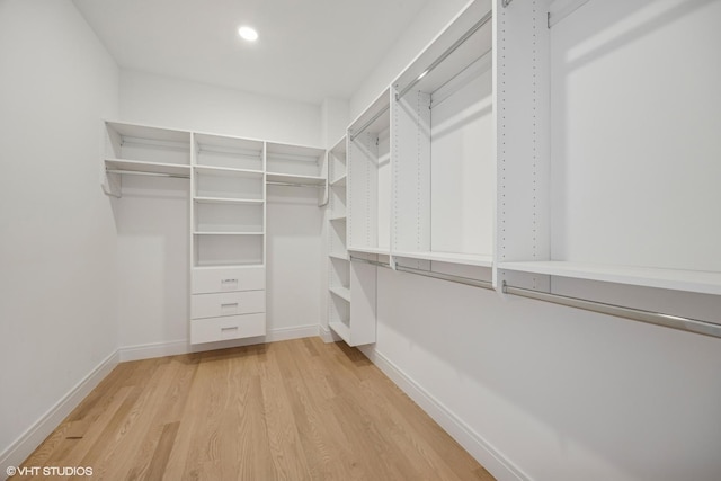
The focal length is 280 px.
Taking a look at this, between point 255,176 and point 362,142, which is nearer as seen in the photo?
point 362,142

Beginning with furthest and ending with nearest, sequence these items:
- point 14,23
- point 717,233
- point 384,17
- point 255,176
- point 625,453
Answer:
point 255,176
point 384,17
point 14,23
point 625,453
point 717,233

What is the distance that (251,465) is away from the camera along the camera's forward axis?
4.71 ft

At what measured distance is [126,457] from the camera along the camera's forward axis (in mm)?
1483

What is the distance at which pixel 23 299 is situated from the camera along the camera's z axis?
1522mm

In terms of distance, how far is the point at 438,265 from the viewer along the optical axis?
1.76 meters

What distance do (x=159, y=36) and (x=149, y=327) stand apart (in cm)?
255

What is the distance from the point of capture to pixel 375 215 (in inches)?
99.2

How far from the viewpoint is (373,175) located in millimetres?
2518

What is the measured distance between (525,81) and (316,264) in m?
2.68

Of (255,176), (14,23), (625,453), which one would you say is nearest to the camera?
(625,453)

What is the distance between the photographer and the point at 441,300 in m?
1.76

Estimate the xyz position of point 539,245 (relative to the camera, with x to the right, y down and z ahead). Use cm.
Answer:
(69, 2, 109)

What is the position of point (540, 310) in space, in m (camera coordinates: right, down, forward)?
(0.74, 0.29, 1.16)

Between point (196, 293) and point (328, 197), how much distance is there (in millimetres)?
1552

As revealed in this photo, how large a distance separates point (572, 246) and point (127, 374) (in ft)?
10.8

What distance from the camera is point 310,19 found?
204 centimetres

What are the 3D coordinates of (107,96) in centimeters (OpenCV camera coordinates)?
(-217, -124, 241)

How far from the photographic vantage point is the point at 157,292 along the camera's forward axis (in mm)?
2760

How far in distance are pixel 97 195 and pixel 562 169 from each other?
10.3 ft

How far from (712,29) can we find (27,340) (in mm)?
3074

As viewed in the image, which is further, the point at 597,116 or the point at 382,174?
the point at 382,174
